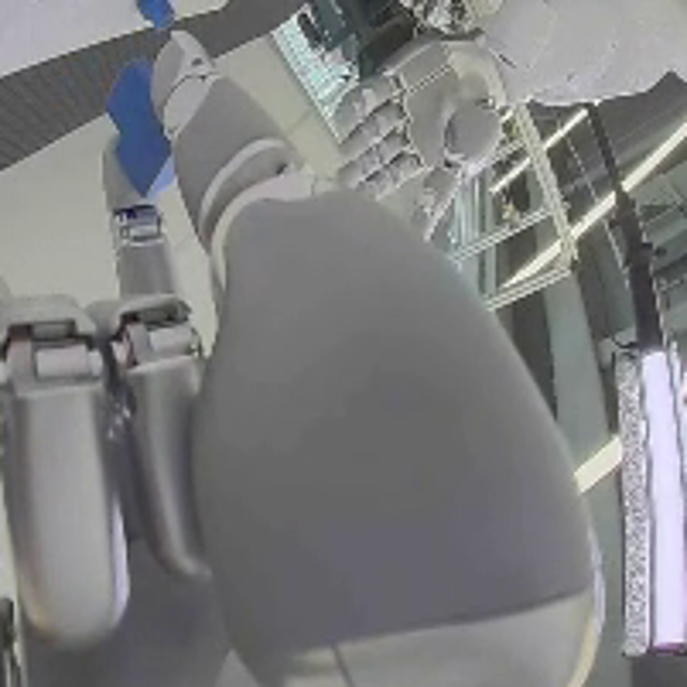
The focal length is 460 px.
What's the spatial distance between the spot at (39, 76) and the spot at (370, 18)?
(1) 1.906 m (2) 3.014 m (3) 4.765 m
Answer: (1)
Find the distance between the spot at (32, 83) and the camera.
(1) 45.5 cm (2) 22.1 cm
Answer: (2)
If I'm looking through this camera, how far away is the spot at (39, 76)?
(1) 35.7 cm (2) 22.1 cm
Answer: (2)
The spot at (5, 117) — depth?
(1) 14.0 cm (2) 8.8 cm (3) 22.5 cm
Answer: (3)
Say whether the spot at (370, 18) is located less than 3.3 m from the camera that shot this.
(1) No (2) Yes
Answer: (2)
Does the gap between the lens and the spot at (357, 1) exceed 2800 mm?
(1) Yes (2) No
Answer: (2)
